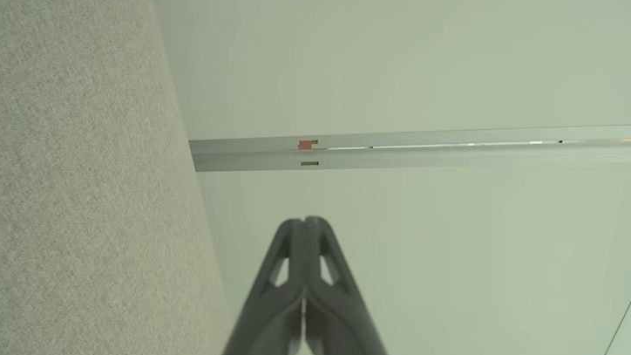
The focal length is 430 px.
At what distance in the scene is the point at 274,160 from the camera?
81.4 centimetres

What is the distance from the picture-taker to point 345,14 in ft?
2.238

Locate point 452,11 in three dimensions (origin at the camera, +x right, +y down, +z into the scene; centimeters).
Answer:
(20.9, -25.3, 67.9)

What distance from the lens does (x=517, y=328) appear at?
1.008 metres

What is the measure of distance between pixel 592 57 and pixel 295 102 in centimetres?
48.2

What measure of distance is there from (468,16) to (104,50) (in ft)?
1.893

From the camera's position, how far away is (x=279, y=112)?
76.6 cm

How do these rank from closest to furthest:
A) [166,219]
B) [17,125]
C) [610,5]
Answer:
[17,125], [166,219], [610,5]

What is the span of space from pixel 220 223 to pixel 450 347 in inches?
25.72

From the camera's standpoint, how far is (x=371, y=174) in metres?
0.830

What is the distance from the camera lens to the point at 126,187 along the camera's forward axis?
0.972 ft

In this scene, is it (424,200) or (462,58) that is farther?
(424,200)

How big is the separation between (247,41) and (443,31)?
312mm

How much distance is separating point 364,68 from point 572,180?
450mm

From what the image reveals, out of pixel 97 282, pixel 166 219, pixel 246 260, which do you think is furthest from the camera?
pixel 246 260

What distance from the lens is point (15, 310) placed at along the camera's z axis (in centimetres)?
18.7

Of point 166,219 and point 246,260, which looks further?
point 246,260

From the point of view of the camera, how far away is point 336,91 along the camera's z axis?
0.745 m

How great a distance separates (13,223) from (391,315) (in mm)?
938

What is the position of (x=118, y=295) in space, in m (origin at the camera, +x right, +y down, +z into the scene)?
(-0.134, 0.080, 0.277)

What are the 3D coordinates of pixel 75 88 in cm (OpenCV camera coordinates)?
(-13.8, -5.1, 23.8)

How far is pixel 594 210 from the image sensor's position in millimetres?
844

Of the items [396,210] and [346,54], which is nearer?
[346,54]
